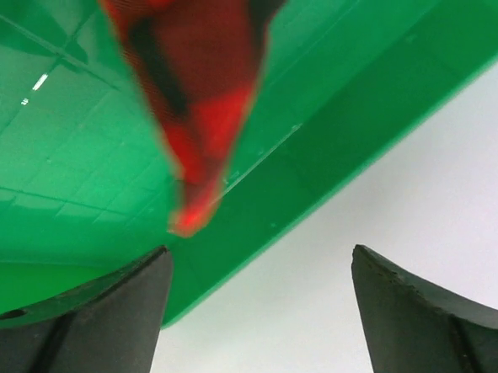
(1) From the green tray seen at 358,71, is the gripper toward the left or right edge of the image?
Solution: Left.
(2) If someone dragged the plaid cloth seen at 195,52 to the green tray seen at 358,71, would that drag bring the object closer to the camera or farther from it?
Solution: Farther.
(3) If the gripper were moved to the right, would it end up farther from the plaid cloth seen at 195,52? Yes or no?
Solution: Yes.
